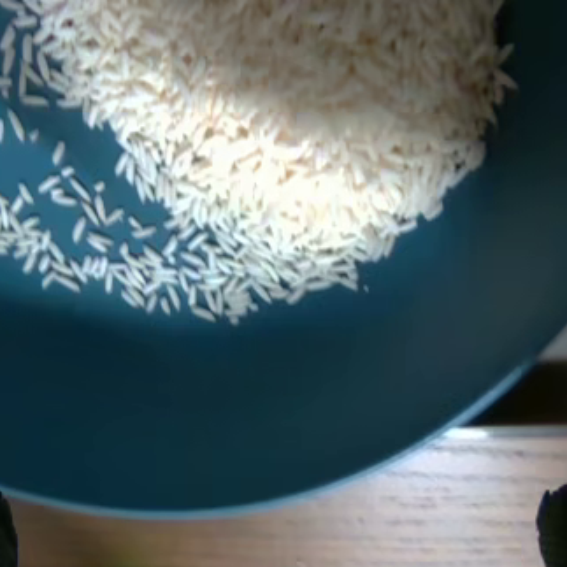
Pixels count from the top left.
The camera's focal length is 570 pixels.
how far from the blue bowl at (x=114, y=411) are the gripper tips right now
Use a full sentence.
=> From the end effector fingertips to the blue bowl it is 7.0 centimeters.
